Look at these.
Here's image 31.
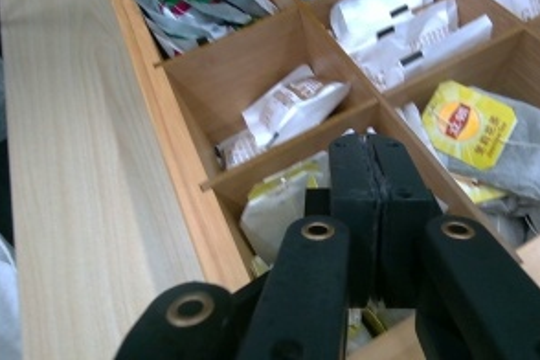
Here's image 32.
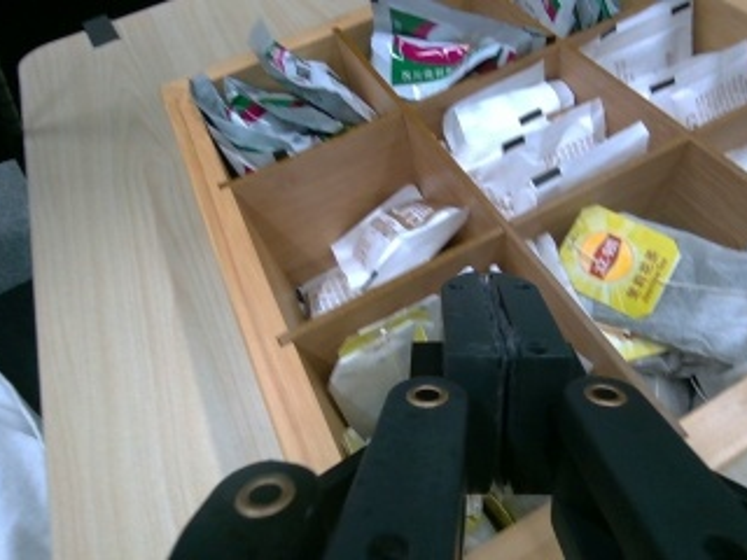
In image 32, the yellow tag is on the right.
